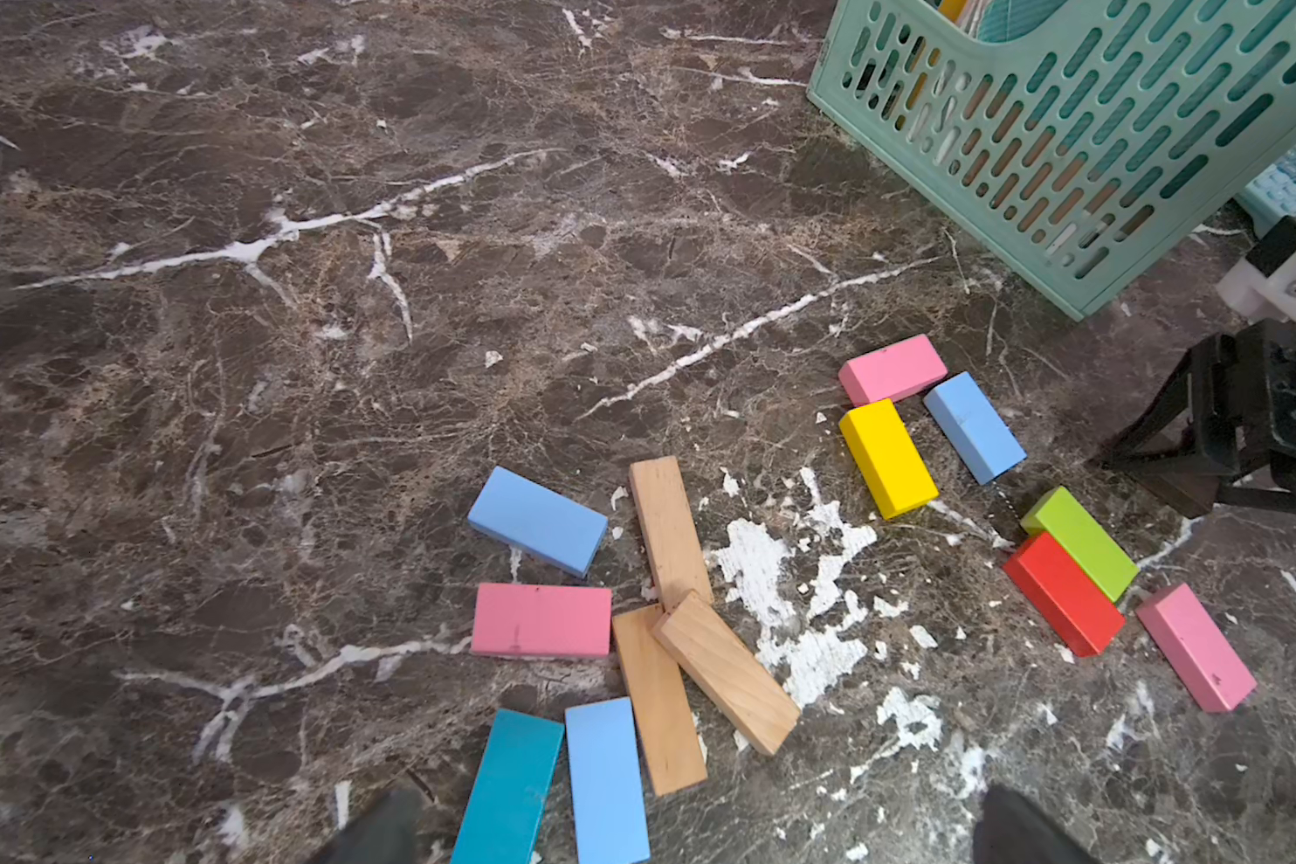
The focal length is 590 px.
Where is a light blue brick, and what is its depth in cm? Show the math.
Position in the image: (606, 783)
Opposite edges: (571, 789), (642, 782)
Size in the image = sqrt((642 - 571)^2 + (789 - 782)^2) = 71 px
Physical size ≈ 2.9 cm
Distance = focal length * physical size / size in the image = 590 * 2.9 / 71 = 24.1 cm
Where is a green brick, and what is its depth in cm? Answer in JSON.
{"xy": [1078, 543], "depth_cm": 33.1}
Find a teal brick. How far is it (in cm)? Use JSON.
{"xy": [506, 796], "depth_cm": 24.1}
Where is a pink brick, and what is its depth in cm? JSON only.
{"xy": [890, 368], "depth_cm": 35.3}
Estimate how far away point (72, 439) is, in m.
0.271
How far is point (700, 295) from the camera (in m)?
0.364
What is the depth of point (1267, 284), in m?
0.331
